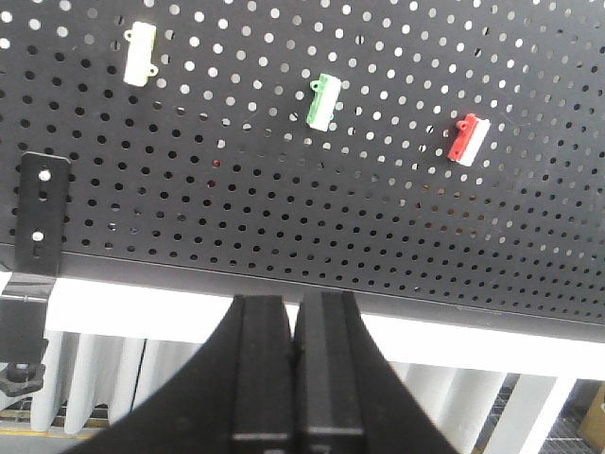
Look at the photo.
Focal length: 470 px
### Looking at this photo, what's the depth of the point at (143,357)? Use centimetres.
About 115.0 centimetres

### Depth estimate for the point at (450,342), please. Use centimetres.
About 44.2 centimetres

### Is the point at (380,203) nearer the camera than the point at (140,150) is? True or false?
False

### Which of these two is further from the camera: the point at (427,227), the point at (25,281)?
The point at (427,227)

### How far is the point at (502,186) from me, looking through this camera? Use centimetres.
About 40.7 centimetres

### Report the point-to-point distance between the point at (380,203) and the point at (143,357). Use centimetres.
About 95.6 centimetres

